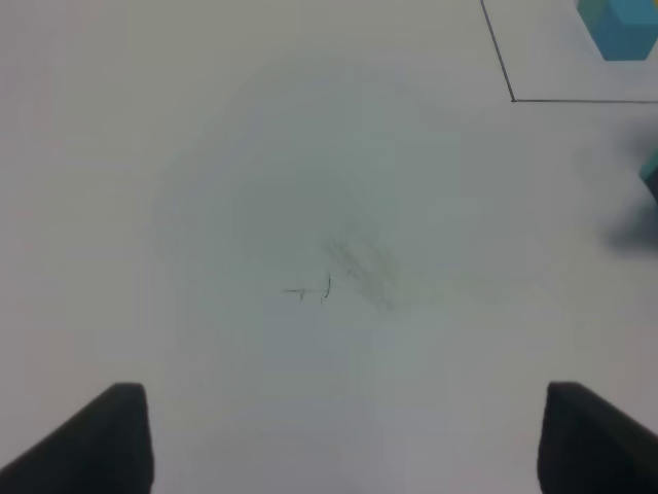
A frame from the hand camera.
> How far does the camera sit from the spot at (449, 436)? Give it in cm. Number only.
32.9
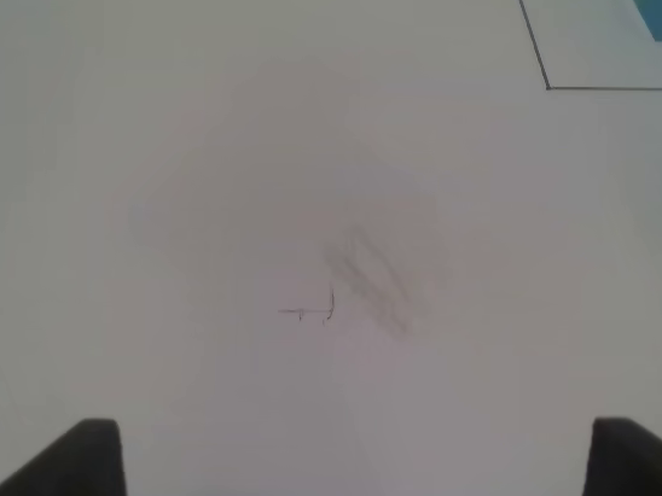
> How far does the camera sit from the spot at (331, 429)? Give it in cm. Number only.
34.0
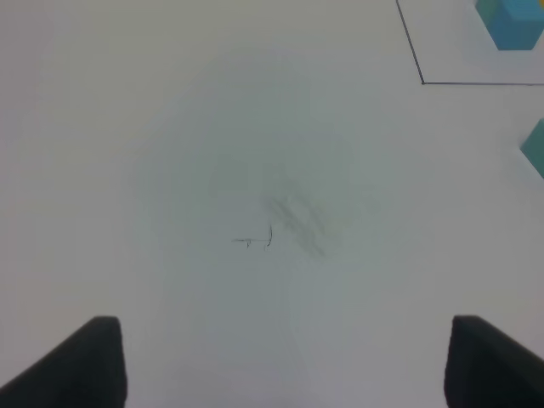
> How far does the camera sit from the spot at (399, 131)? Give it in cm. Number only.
43.8
